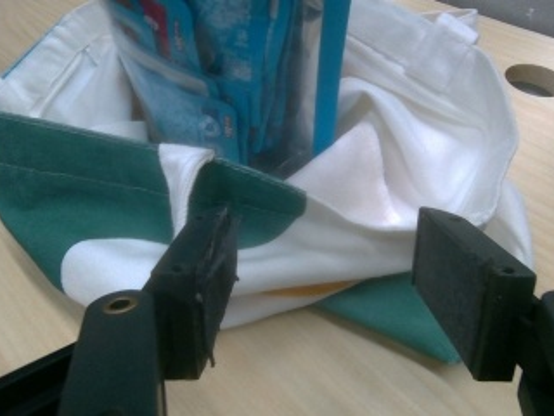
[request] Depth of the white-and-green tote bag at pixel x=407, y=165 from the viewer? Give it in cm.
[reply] 20.1
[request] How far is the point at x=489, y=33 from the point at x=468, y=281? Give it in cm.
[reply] 38.1
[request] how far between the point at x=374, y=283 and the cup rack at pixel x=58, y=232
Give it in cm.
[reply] Not visible
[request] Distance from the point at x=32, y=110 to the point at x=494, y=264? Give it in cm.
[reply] 28.9
